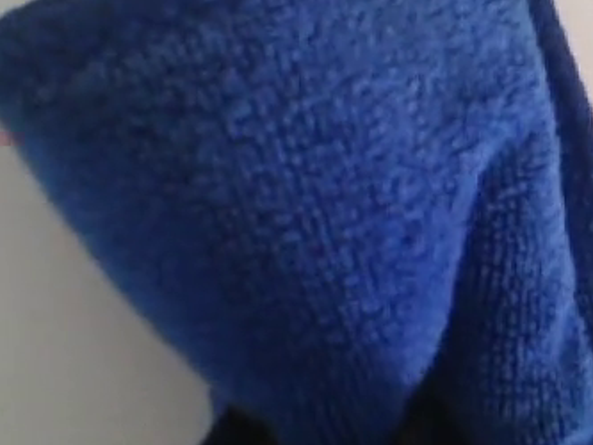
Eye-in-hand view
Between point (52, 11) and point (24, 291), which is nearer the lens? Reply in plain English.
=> Closer: point (52, 11)
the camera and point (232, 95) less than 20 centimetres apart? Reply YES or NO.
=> YES
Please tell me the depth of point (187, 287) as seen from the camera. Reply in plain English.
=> I'd estimate 9 centimetres.
